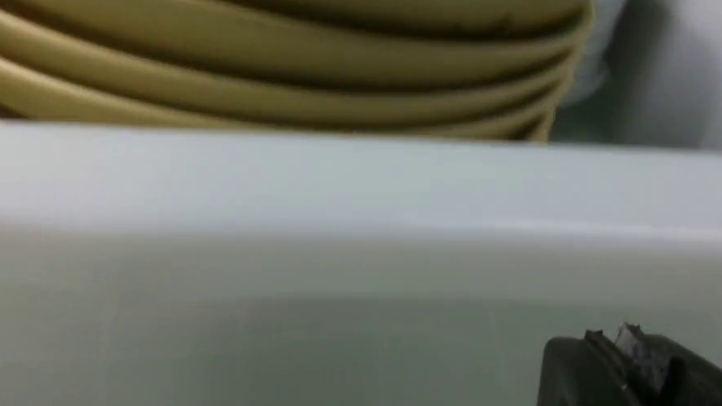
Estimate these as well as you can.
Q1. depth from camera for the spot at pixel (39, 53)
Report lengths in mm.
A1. 143mm.

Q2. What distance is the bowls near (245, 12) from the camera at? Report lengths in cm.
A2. 13.9cm.

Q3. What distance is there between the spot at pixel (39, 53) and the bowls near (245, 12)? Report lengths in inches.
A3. 1.7in.

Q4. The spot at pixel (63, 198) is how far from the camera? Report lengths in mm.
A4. 107mm.

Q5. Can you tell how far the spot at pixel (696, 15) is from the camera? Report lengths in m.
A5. 0.370m.

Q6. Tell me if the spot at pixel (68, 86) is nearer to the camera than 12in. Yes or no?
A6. Yes.

